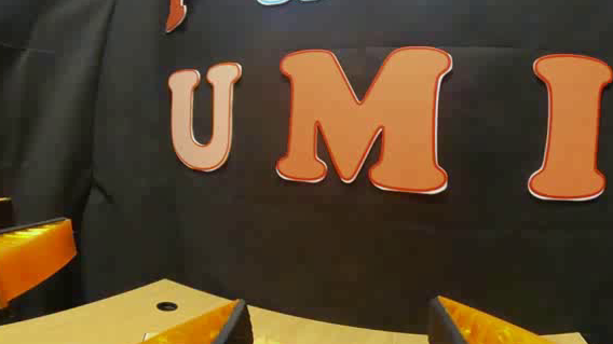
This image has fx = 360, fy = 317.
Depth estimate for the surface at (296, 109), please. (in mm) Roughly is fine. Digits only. 709
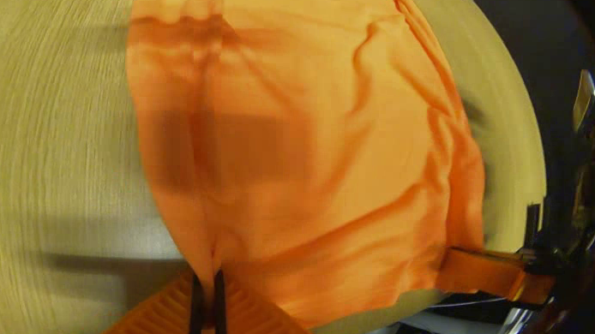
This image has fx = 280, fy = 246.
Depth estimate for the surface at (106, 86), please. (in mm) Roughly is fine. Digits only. 128
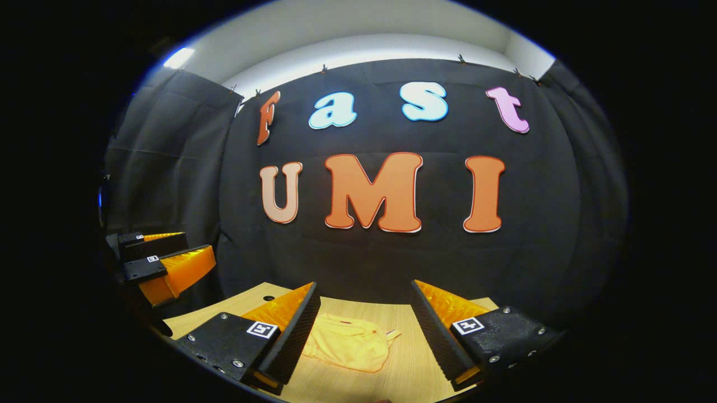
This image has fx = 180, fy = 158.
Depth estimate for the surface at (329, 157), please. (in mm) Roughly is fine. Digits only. 656
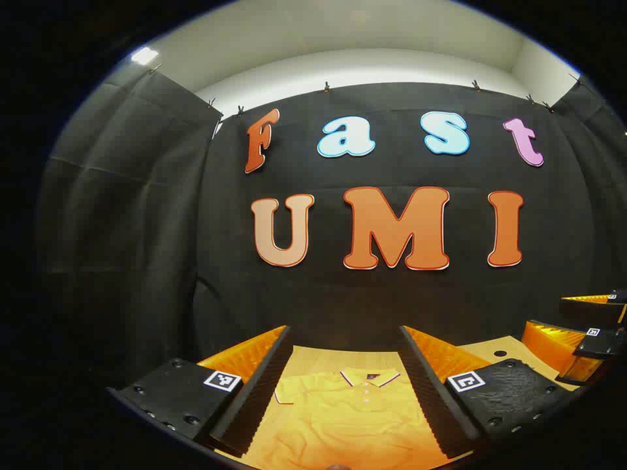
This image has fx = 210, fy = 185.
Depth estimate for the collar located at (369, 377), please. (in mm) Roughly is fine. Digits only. 518
